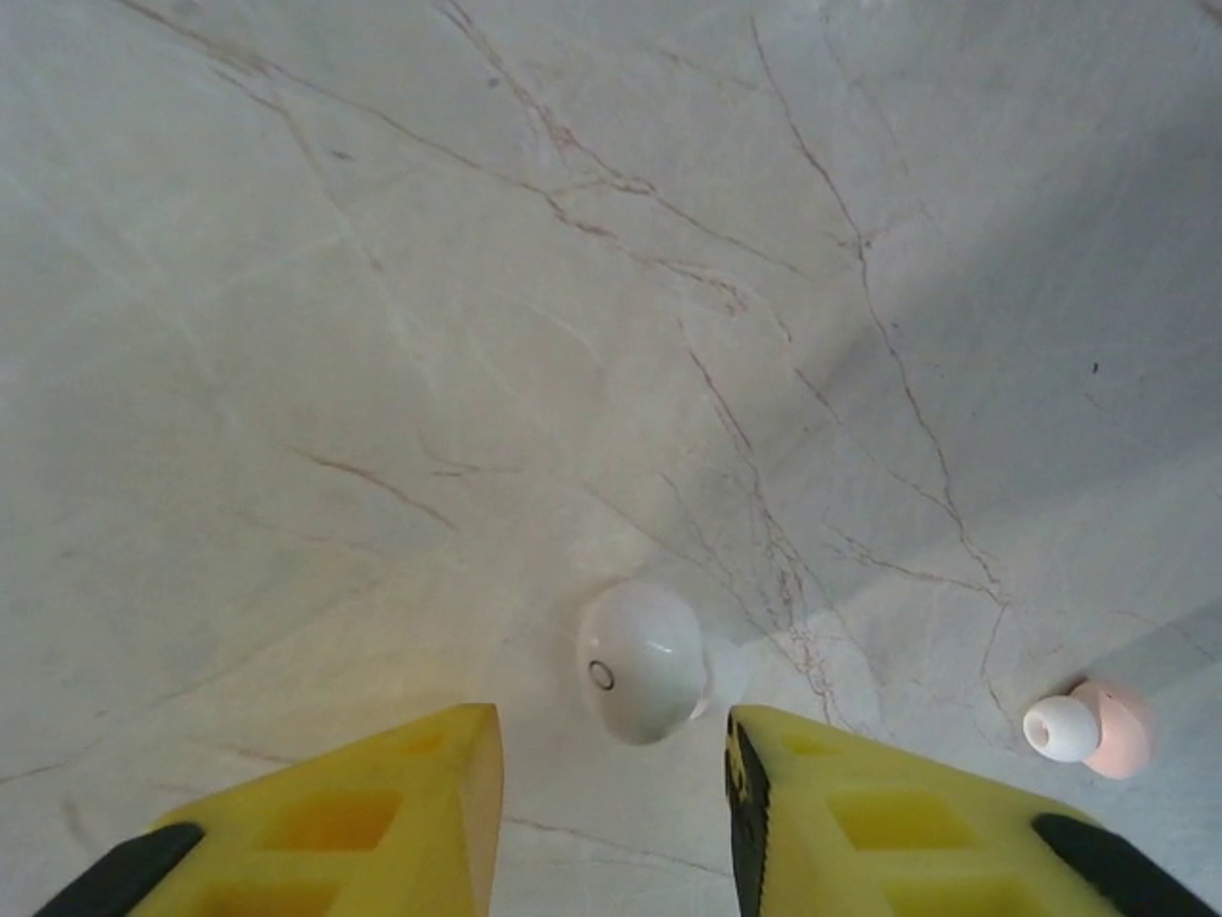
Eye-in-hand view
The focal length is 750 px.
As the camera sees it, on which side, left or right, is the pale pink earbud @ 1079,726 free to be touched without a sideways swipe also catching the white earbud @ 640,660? Right
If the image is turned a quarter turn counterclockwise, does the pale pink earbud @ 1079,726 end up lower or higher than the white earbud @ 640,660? Higher
